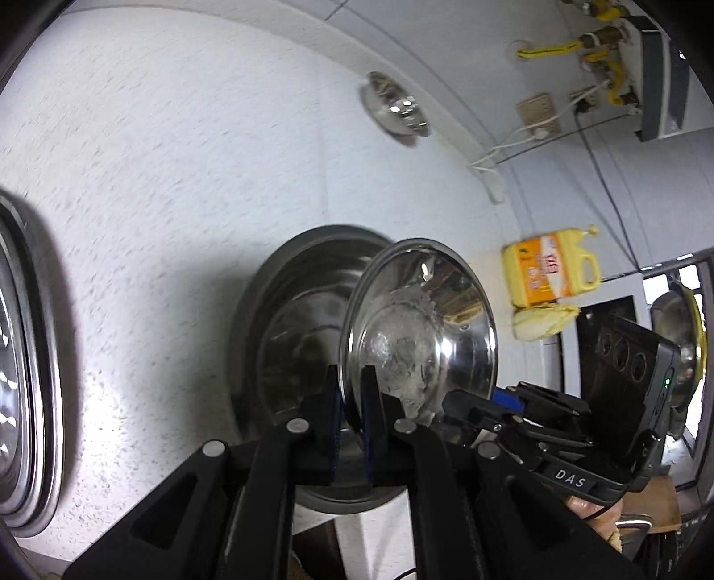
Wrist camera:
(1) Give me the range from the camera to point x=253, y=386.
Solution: 4.6in
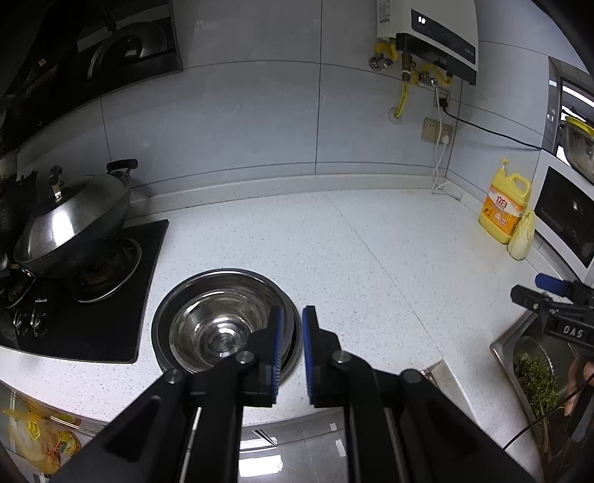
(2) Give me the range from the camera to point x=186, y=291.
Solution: 11.4in
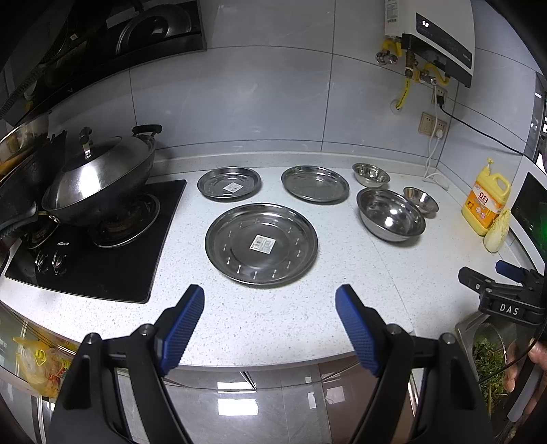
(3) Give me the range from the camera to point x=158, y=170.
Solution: 23.0in
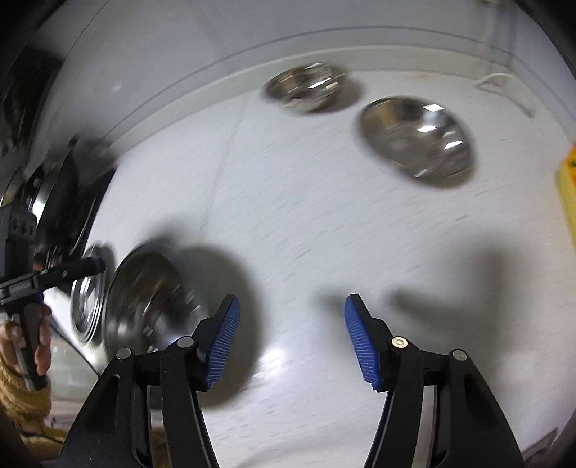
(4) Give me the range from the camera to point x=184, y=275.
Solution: 6.0in
